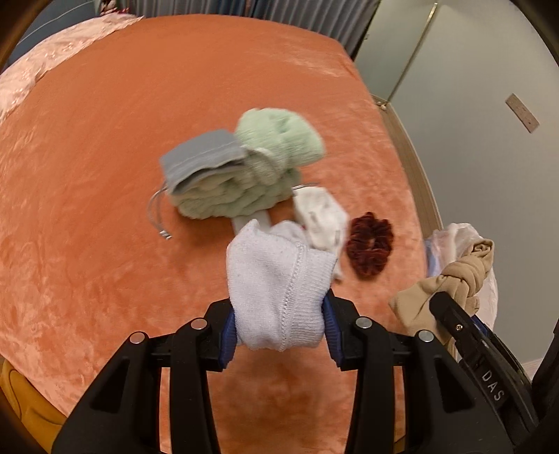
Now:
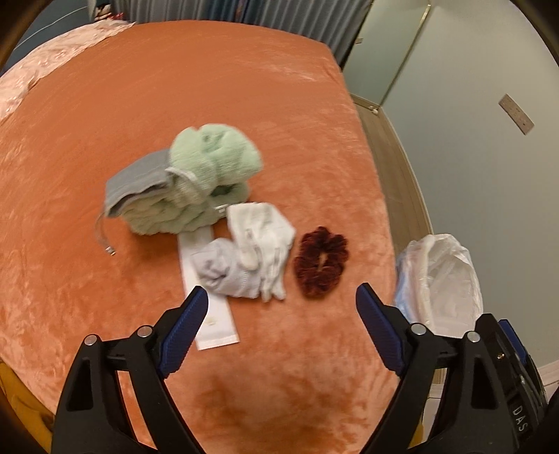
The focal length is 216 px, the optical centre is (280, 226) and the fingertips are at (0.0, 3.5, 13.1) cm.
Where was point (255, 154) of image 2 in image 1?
[319, 140]
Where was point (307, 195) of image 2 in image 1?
[350, 183]
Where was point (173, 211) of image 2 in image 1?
[235, 193]
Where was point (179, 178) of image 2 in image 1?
[255, 156]
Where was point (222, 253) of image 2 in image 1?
[294, 234]
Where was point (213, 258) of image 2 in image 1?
[288, 239]
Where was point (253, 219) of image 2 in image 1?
[316, 202]
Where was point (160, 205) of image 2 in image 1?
[224, 185]
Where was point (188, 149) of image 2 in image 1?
[263, 129]
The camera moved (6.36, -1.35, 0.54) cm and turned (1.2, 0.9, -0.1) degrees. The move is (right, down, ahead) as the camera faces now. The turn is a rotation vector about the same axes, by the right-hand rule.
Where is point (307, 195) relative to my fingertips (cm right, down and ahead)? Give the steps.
In image 1: (350, 183)
Lens distortion: too large to triangulate
Estimated depth: about 31.5 cm
Right of the camera: about 4.1 cm
Down from the camera: about -4.6 cm
Offset = (right, down, depth) - fingertips = (4.1, -4.6, 31.5) - (0.0, 3.5, 13.1) = (4.1, -8.1, 18.4) cm
Would closing now pinch that exact spot? no
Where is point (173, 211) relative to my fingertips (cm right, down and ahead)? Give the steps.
In image 1: (235, 193)
Lens distortion: too large to triangulate
Estimated depth: about 20.2 cm
Right of the camera: about -11.0 cm
Down from the camera: about -1.6 cm
Offset = (right, down, depth) - fingertips = (-11.0, -1.6, 20.2) - (0.0, 3.5, 13.1) = (-11.0, -5.1, 7.1) cm
Would closing now pinch that exact spot? no
